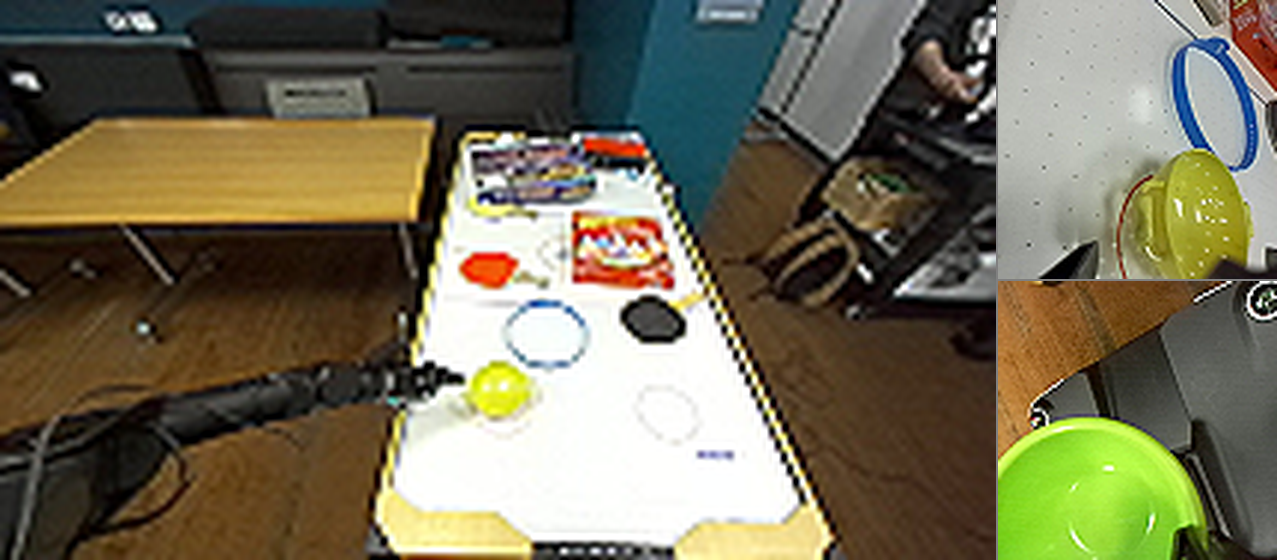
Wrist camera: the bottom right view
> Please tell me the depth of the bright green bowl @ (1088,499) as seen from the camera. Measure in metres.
0.167 metres
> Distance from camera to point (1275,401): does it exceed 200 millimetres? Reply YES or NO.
YES
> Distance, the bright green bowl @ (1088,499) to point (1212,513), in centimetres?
29.5 centimetres
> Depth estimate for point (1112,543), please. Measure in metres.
0.160 metres
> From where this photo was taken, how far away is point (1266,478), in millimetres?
393 millimetres
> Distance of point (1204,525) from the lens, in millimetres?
123 millimetres
